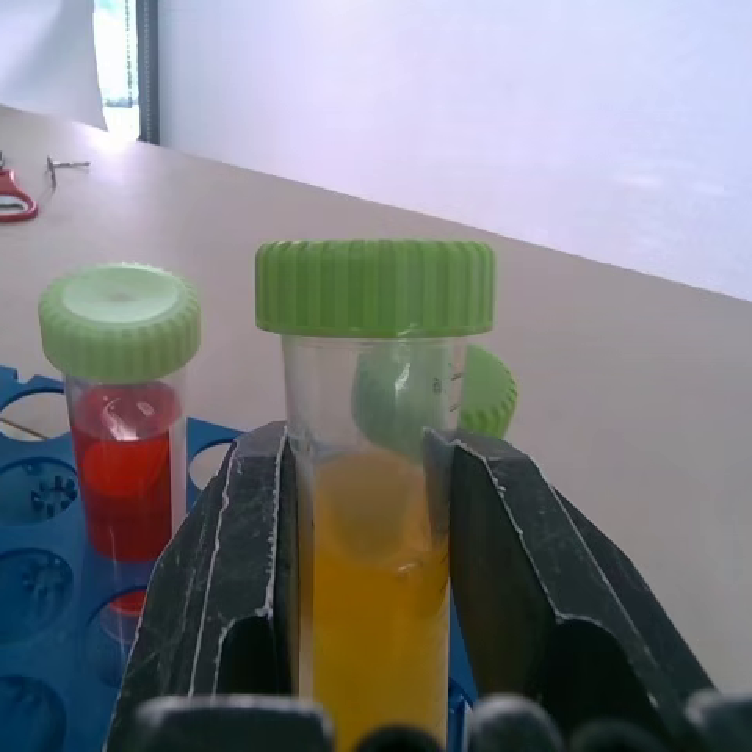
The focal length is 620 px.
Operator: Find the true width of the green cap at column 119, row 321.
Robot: 0.032 m
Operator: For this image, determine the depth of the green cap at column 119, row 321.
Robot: 0.124 m
